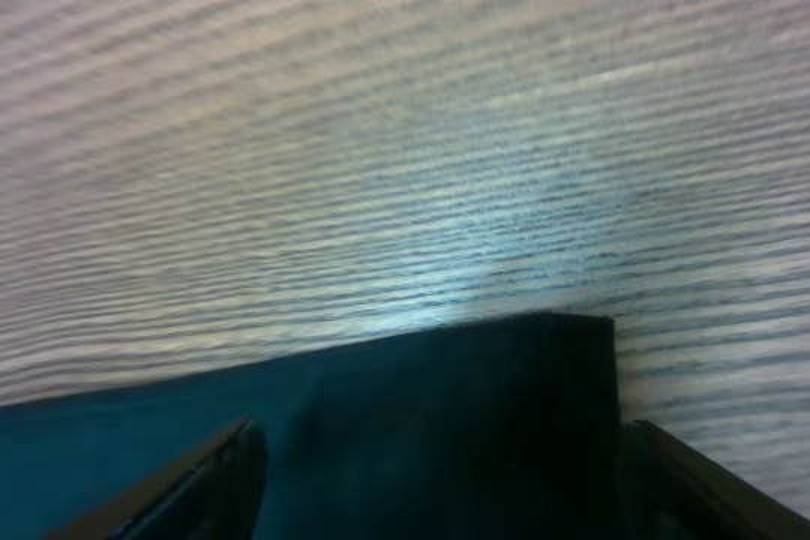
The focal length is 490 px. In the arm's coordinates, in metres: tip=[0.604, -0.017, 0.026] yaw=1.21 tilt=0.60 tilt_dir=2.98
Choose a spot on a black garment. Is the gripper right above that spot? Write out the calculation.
Black garment: at (441, 428)
Where the gripper would land: (453, 424)
Error right in the picture: about -0.003 m
Error up in the picture: about -0.001 m
Picture right, in the arm's axes = (cos(yaw), sin(yaw)) = (cos(1.21), sin(1.21)) = (0.353, 0.936)
Picture up, in the arm's axes = (-sin(yaw), cos(yaw)) = (-0.936, 0.353)
Move = error right * picture right + error up * picture up = -0.003 * (0.353, 0.936) + (-0.001) * (-0.936, 0.353) = (0.000, -0.003) m
Target = tip + move = (0.604, -0.017) + (0.000, -0.003) = (0.604, -0.020) m
Length of the move = sqrt(0.000^2 + (-0.003)^2) = 0.003 m
Lined up (within 0.02 m)? 0.003 < 0.02, so yes
